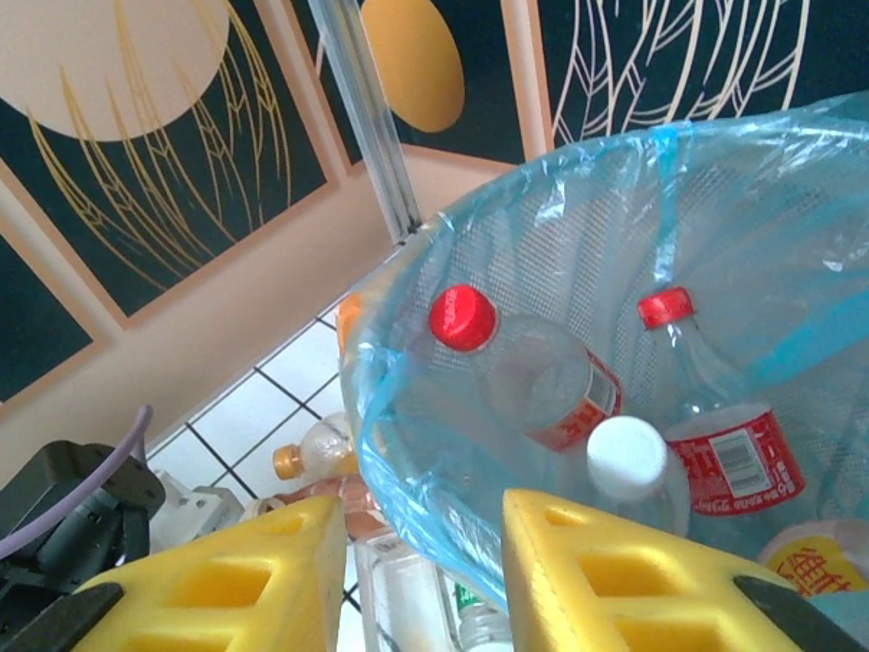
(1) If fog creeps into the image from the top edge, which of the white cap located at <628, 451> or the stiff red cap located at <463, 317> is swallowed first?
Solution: The stiff red cap
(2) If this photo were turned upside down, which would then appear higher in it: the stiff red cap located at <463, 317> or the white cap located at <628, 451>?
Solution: The white cap
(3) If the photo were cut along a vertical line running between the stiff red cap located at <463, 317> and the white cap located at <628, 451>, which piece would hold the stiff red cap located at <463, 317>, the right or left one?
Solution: Left
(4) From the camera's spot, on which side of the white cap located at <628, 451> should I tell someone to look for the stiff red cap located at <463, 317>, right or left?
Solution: Left
